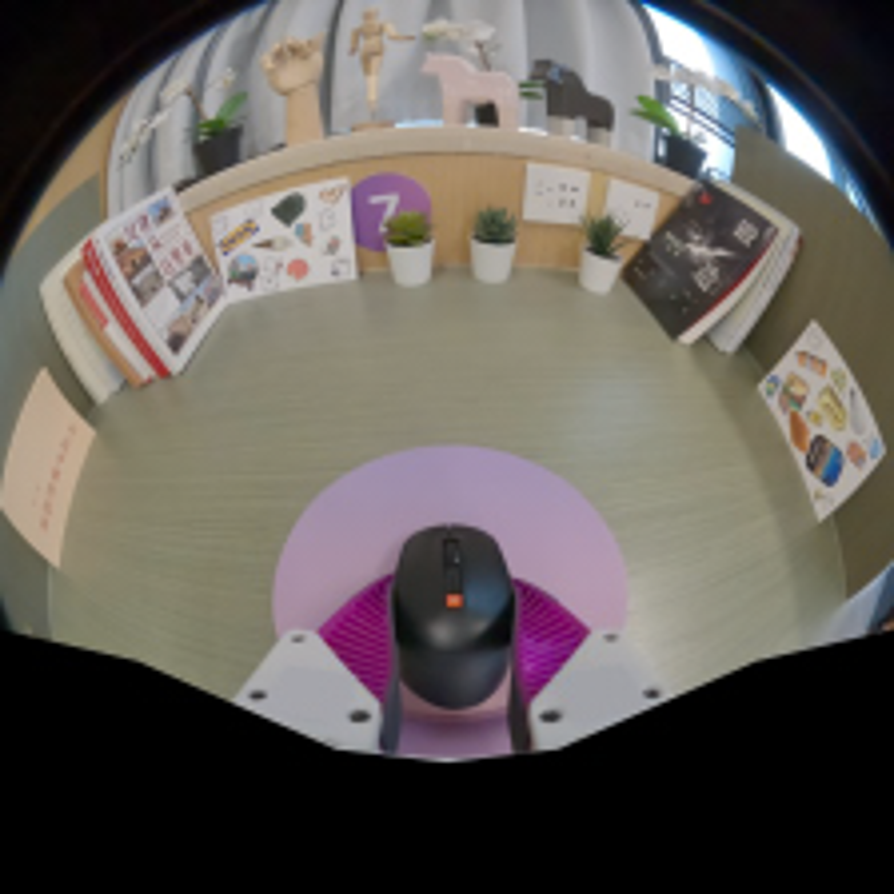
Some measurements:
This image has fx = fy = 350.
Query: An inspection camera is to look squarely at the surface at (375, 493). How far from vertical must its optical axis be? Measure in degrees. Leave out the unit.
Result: 1
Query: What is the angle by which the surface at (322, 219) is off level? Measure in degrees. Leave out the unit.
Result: 80
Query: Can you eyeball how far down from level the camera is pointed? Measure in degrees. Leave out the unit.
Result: 55
